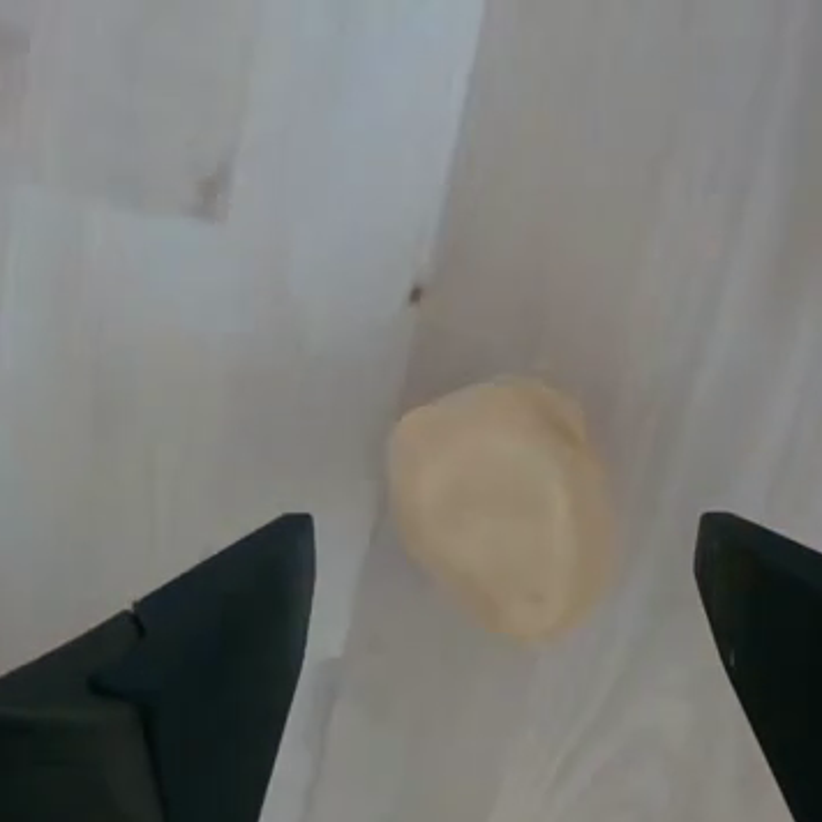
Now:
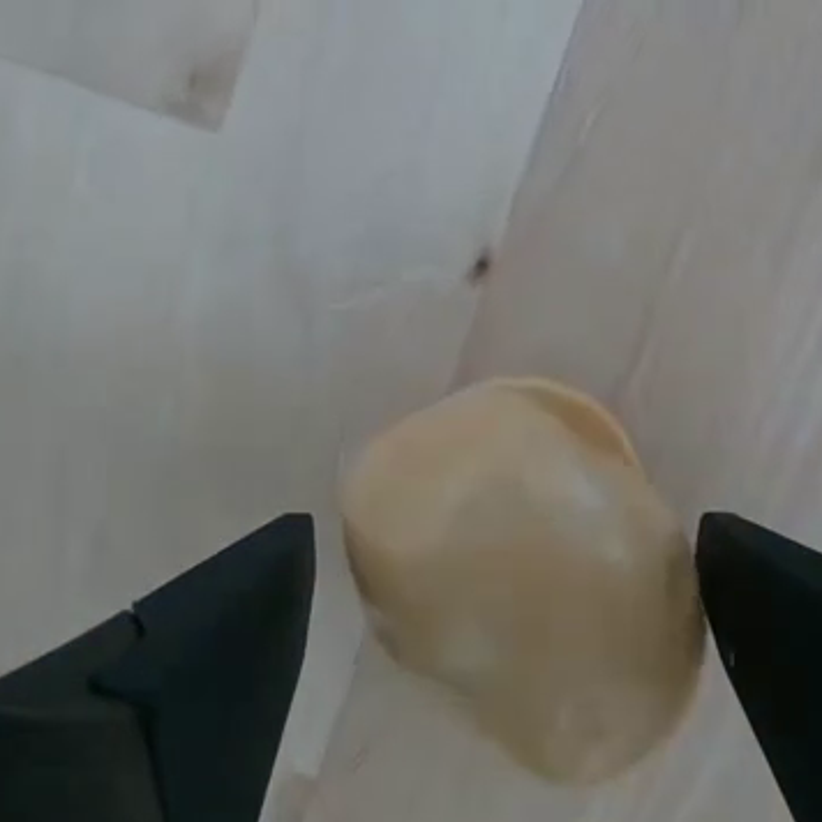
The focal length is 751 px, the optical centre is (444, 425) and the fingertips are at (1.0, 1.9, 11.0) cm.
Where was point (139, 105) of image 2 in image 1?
[169, 212]
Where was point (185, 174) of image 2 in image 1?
[205, 255]
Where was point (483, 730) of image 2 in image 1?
[466, 598]
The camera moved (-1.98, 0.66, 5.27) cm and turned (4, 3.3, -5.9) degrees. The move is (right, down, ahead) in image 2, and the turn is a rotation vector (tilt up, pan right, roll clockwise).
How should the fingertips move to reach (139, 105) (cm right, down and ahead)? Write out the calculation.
Match in image 1: (169, 212)
Lens distortion: small
With the camera's turn undone = (169, 212) rotated by (-4, -3.3, 5.9) degrees = (146, 234)
Disparity in y = 234 - 105 = 129 px
Pixels from centre = 234 - 425 = -191 px
Depth = (focal length * move down - pixels from centre * move ahead) / disparity = (751 * 0.66 - (-191) * 5.27) / 129 = (495.66 - (-1006.57)) / 129 = 1502.23 / 129 = 11.6 cm
Right of the camera = (x - centre x) * depth / focal length = (139 - 444) * 11.6 / 751 = -4.7 cm
Down from the camera = (y - centre y) * depth / focal length = (105 - 425) * 11.6 / 751 = -4.9 cm
Offset = (right, down, depth) - fingertips = (-4.7, -4.9, 11.6) - (1.0, 1.9, 11.0) = (-5.7, -6.8, 0.6) cm
Would the fingertips close on that exact spot? no
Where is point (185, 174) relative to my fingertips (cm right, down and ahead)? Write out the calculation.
Match in image 1: (205, 255)
Lens distortion: small
With the camera's turn undone = (205, 255) rotated by (-4, -3.3, 5.9) degrees = (177, 281)
Disparity in y = 281 - 174 = 107 px
Pixels from centre = 281 - 425 = -144 px
Depth = (focal length * move down - pixels from centre * move ahead) / disparity = (751 * 0.66 - (-144) * 5.27) / 107 = (495.66 - (-758.88)) / 107 = 1254.54 / 107 = 11.7 cm
Right of the camera = (x - centre x) * depth / focal length = (185 - 444) * 11.7 / 751 = -4.0 cm
Down from the camera = (y - centre y) * depth / focal length = (174 - 425) * 11.7 / 751 = -3.9 cm
Offset = (right, down, depth) - fingertips = (-4.0, -3.9, 11.7) - (1.0, 1.9, 11.0) = (-5.0, -5.8, 0.7) cm
Would the fingertips close on that exact spot? no
